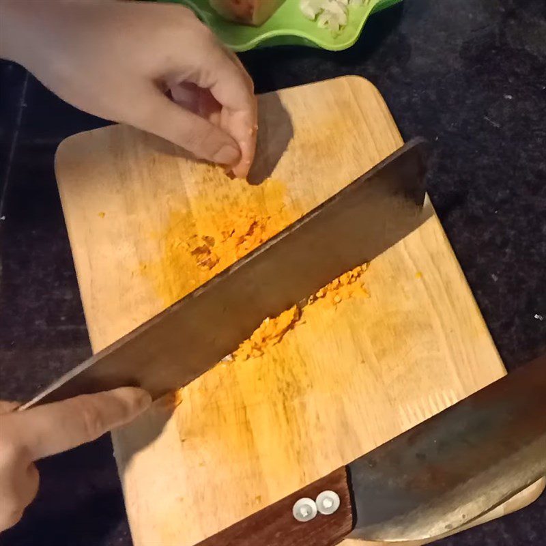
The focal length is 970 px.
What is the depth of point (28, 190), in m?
0.572
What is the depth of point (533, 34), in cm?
56.6
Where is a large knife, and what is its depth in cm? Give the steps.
Pixel: (260, 284)
Endpoints: (22, 407), (424, 177)
Span in the image = sqrt((424 - 22)**2 + (407 - 177)**2) = 463 px
True span ~ 22.0 cm
Depth = focal length * true span / span in the image = 970 * 22.0 / 463 = 46.1 cm
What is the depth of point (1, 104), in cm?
59.5
